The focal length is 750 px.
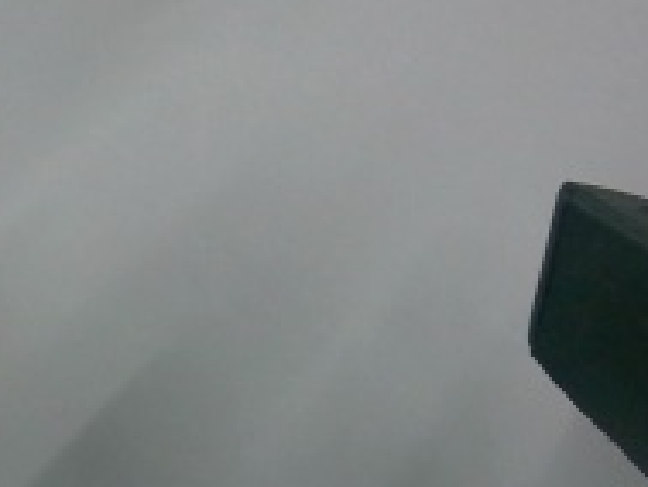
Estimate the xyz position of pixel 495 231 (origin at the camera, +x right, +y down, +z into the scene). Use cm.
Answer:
(3.2, -0.2, 15.3)

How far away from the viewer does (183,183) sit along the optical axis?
15.0 cm

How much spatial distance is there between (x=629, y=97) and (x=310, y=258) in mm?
86

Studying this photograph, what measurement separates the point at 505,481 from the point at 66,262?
3.33 inches

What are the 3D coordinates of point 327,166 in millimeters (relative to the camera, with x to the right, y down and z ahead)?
(0, -16, 157)

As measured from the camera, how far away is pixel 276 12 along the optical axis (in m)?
0.184

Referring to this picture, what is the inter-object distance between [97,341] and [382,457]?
0.052m

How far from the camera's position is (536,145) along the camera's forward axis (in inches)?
6.60

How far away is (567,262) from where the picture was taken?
0.321ft

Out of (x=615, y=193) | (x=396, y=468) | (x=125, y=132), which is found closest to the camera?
(x=615, y=193)

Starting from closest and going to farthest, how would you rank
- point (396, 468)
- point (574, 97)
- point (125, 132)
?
point (396, 468) < point (125, 132) < point (574, 97)

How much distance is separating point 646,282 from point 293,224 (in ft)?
0.240

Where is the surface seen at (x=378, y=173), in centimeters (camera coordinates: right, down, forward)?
(1.0, -1.5, 15.8)

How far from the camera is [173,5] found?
181mm

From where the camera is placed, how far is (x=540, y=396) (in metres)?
0.134

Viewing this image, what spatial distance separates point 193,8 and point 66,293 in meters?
0.085

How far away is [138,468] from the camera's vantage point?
0.116 meters

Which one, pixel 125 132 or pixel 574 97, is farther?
pixel 574 97

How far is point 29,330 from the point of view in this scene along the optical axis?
0.414 feet

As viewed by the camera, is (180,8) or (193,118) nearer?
(193,118)

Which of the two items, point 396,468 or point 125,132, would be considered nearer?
point 396,468

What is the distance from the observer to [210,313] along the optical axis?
13.4 cm
